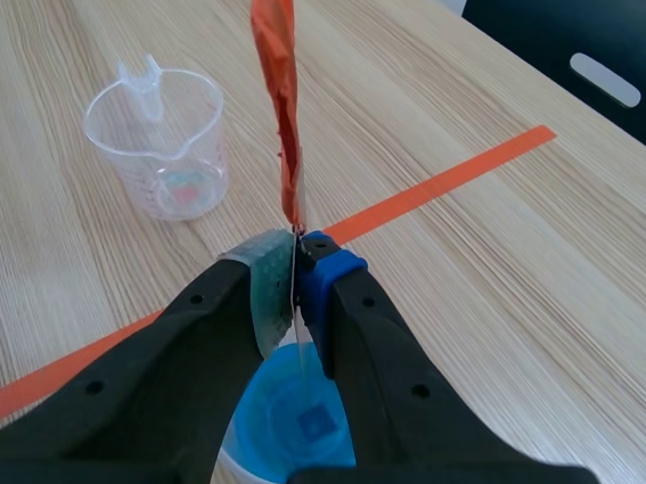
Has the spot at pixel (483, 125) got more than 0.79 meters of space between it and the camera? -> no
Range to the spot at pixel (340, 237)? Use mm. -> ~352 millimeters
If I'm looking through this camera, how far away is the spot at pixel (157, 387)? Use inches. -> ~2.7 inches
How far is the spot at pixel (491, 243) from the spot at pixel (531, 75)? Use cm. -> ~23.3 centimeters
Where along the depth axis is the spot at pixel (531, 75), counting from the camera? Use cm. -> ~46.5 centimeters
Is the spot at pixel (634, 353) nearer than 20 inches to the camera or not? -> yes
